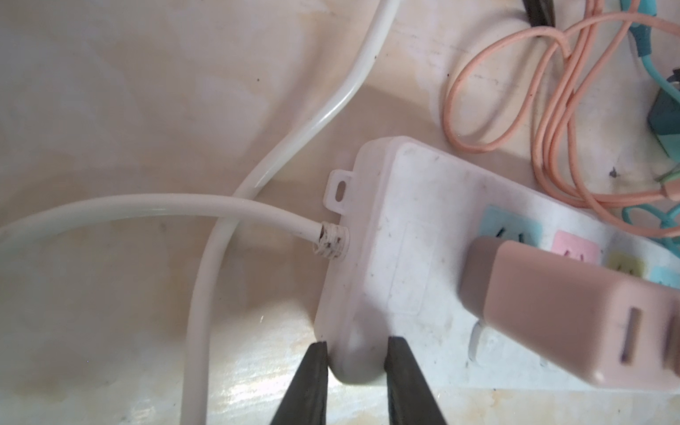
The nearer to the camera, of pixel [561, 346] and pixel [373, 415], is pixel [561, 346].
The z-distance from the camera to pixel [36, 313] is 92 millimeters.
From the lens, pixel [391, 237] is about 96 millimeters away.
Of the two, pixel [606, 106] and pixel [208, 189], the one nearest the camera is pixel [208, 189].
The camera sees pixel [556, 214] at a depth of 122 millimeters.
